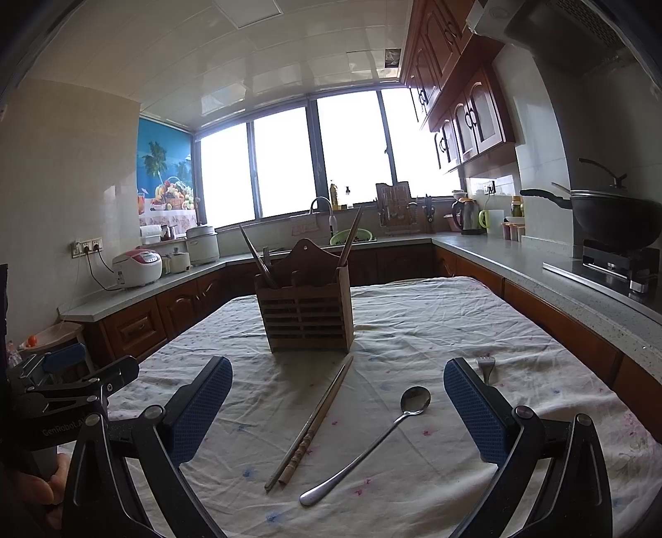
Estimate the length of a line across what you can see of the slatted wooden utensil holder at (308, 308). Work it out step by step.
Actual size ~ 19.3 cm
Opposite edges: (301, 239), (305, 350)
Size in pixels = sqrt((305 - 301)**2 + (350 - 239)**2) = 111 px
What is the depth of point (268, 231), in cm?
221.7
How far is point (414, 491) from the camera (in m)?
0.147
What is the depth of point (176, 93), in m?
1.321
